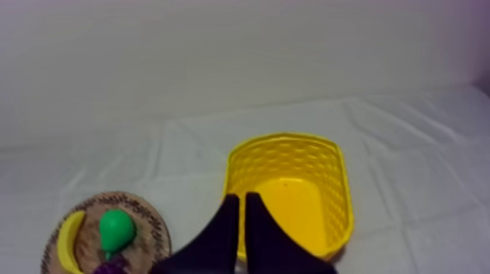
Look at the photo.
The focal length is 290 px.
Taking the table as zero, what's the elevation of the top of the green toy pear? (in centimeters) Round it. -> Its top is 6 cm up.
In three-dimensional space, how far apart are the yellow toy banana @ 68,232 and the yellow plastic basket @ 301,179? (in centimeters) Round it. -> That's roughly 48 cm.
